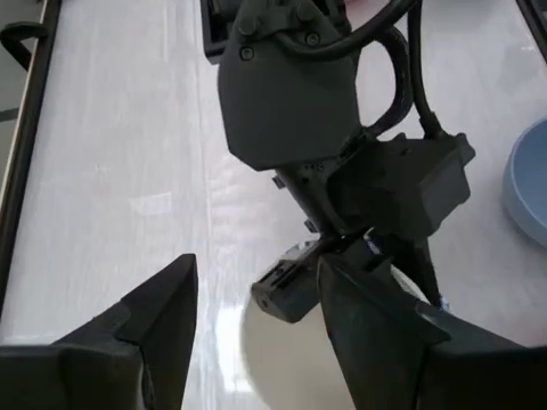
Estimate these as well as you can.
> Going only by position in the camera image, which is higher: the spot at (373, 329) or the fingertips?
the fingertips
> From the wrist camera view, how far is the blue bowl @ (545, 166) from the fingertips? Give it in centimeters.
43.5
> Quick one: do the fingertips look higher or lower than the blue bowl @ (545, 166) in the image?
lower
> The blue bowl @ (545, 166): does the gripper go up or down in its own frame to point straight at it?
down
